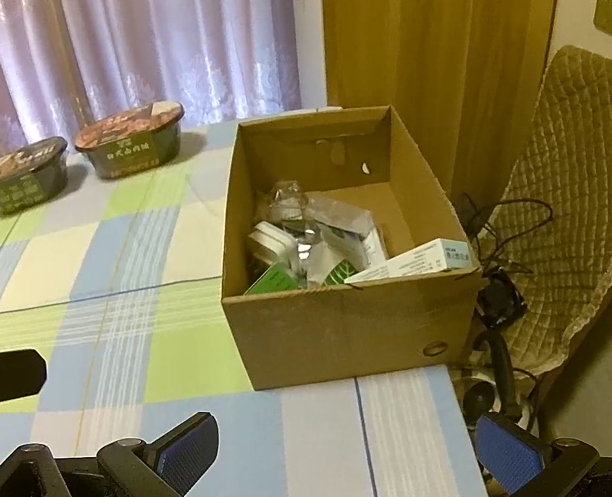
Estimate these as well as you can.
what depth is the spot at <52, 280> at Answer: The camera is 23.1 inches from the spot at <52, 280>.
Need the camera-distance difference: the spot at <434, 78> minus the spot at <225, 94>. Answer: Approximately -32.4 inches.
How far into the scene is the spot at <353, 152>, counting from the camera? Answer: Close to 24.7 inches.
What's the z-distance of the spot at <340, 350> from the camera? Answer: 15.3 inches or so.
